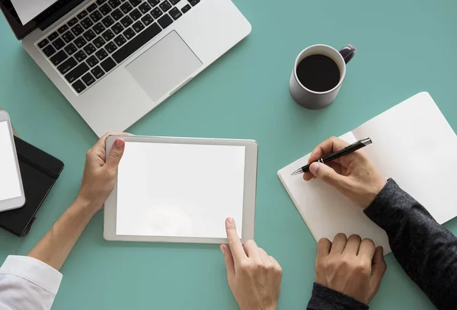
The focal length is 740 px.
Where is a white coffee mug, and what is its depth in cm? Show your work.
Position in the image: (320, 96)
Endpoints: (300, 104), (346, 45)
Size in pixels = sqrt((346 - 300)**2 + (104 - 45)**2) = 75 px
Physical size ~ 11.7 cm
Depth = focal length * physical size / size in pixels = 740 * 11.7 / 75 = 115.4 cm
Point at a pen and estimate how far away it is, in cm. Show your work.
Position in the image: (336, 155)
Endpoints: (291, 174), (371, 140)
Size in pixels = sqrt((371 - 291)**2 + (174 - 140)**2) = 87 px
Physical size ~ 13.3 cm
Depth = focal length * physical size / size in pixels = 740 * 13.3 / 87 = 113.1 cm
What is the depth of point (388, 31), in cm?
123.4
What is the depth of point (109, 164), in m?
1.158
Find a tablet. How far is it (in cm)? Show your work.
Position in the image: (181, 190)
Endpoints: (105, 202), (256, 180)
Size in pixels = sqrt((256 - 105)**2 + (202 - 180)**2) = 153 px
Physical size ~ 24.2 cm
Depth = focal length * physical size / size in pixels = 740 * 24.2 / 153 = 117.0 cm
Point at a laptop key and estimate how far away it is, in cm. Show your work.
Position in the image: (136, 43)
Endpoints: (114, 59), (158, 26)
Size in pixels = sqrt((158 - 114)**2 + (59 - 26)**2) = 55 px
Physical size ~ 8.9 cm
Depth = focal length * physical size / size in pixels = 740 * 8.9 / 55 = 119.7 cm
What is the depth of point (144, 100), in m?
1.192
